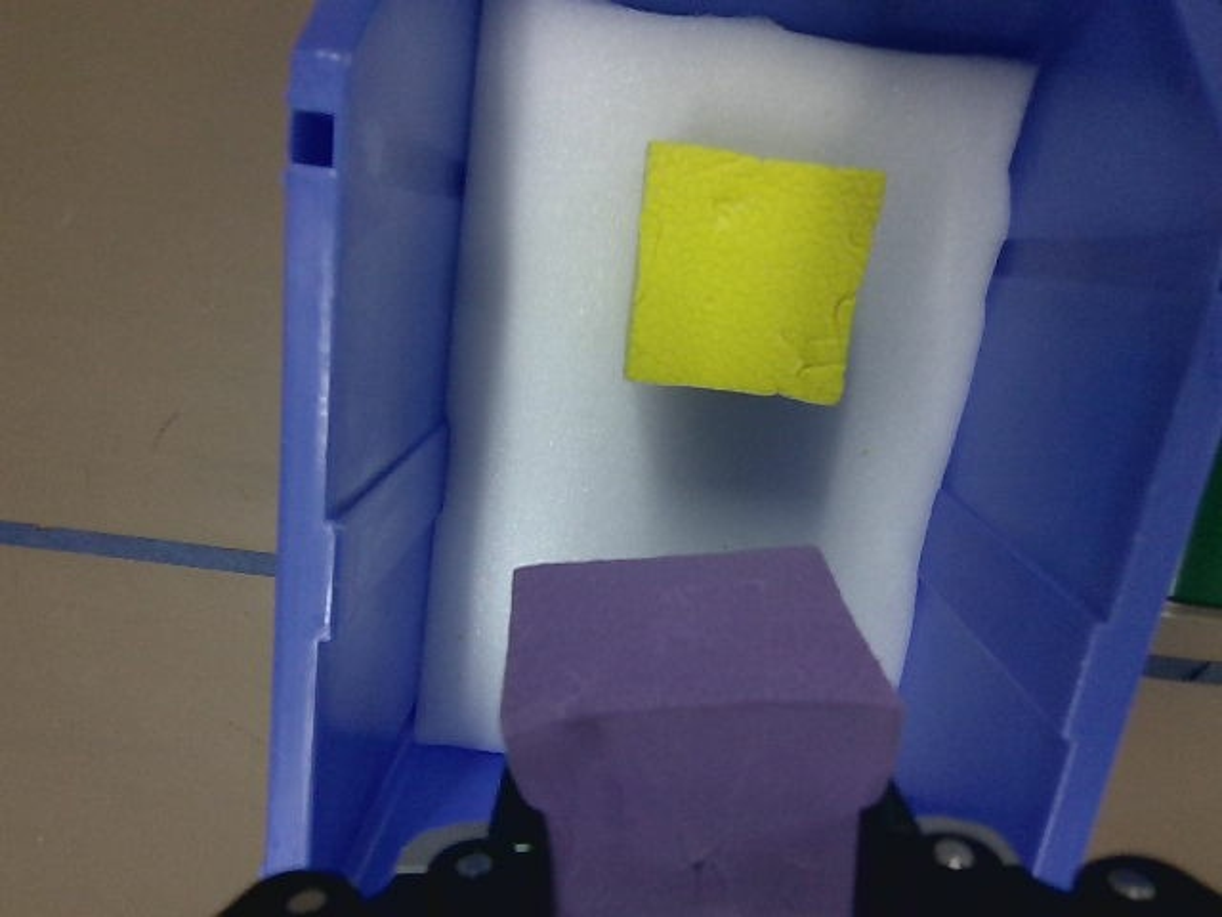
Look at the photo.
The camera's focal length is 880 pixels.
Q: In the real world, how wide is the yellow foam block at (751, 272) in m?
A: About 0.056 metres.
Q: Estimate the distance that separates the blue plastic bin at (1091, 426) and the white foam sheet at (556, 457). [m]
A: About 0.160 metres.
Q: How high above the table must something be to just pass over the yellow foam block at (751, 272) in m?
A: About 0.094 metres.
